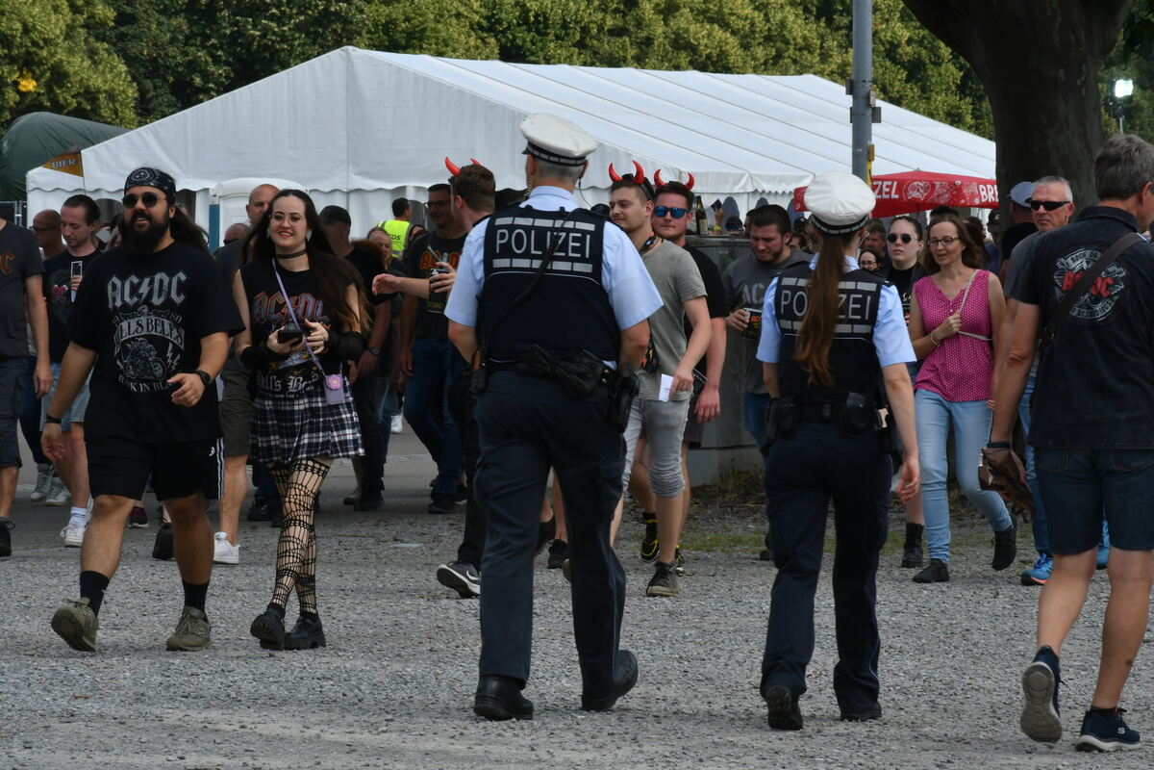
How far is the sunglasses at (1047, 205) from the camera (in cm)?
3355.0
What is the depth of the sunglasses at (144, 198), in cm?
2740.0
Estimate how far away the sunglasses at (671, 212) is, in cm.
3460.0
